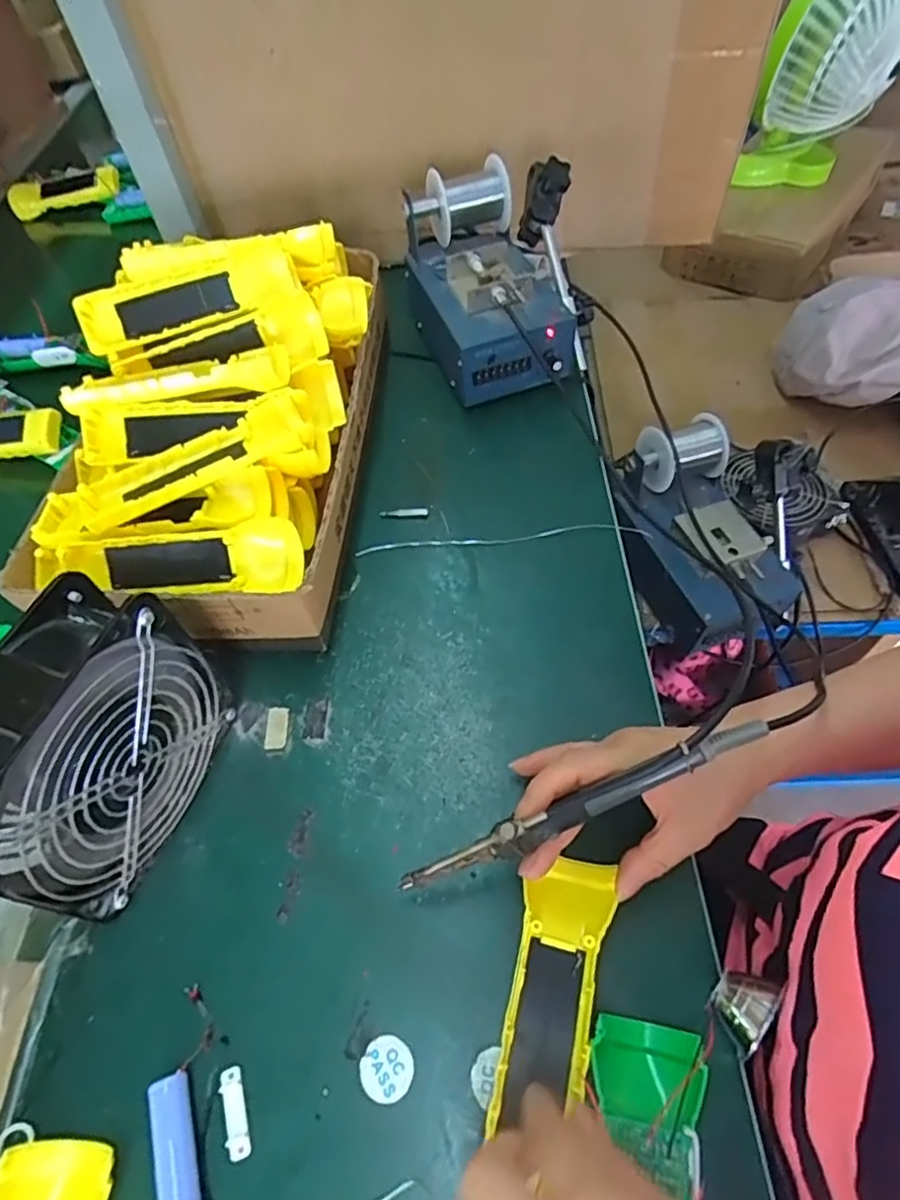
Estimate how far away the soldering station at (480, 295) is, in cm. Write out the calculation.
Edges: (490, 153), (503, 398)
True span ≈ 23.9 cm
Span in the image = √((503 - 490)² + (398 - 153)²) = 245 px
Focal length ≈ 630 px
Distance = focal length × true span / span in the image = 630 × 23.9 / 245 = 61.5 cm
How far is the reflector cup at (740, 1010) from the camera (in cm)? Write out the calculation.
Edges: (779, 987), (740, 1056)
True span ≈ 4.0 cm
Span in the image = √((779 - 740)² + (1056 - 987)²) = 79 px
Distance = focal length × true span / span in the image = 630 × 4.0 / 79 = 31.9 cm
